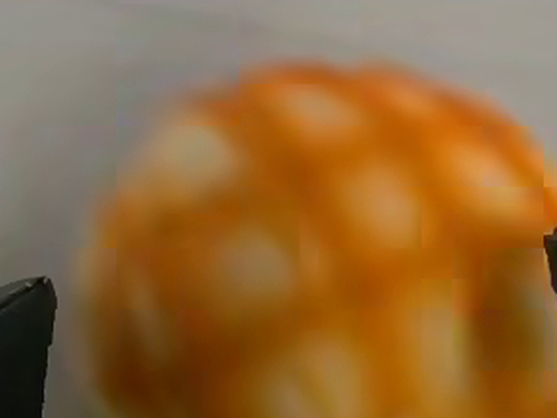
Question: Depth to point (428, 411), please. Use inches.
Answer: 3.7in

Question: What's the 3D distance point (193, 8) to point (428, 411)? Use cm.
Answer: 10.9cm

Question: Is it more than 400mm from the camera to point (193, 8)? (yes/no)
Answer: No

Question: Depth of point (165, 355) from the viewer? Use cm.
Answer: 9.5cm

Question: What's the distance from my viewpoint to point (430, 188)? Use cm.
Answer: 10.4cm

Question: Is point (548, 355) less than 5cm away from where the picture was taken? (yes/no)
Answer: No

